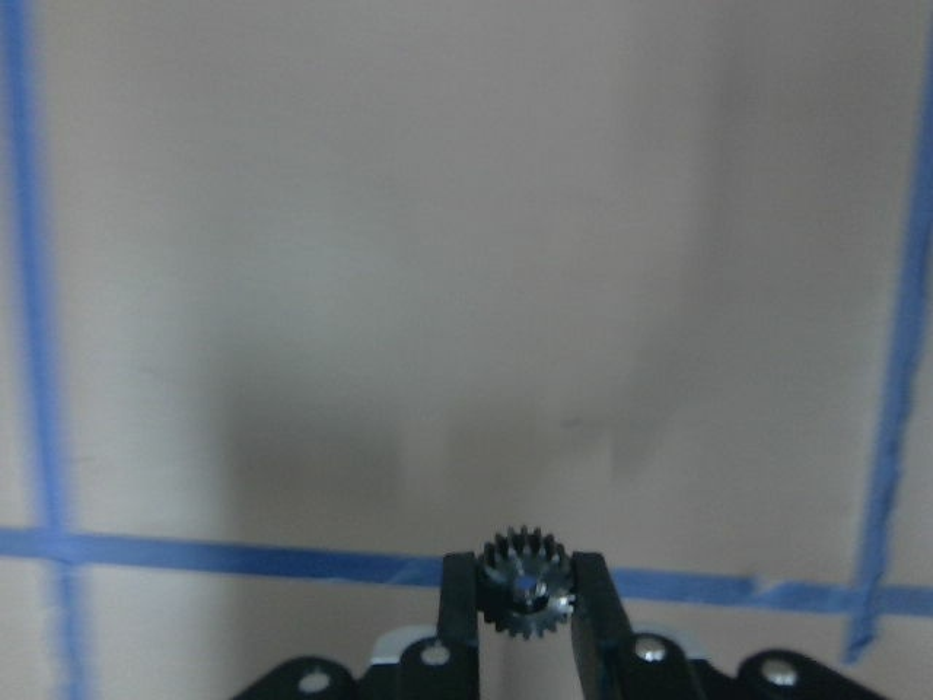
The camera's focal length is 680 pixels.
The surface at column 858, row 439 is 0.0 centimetres above the table.
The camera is 19.1 centimetres above the table.
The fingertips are 4.3 centimetres off the table.
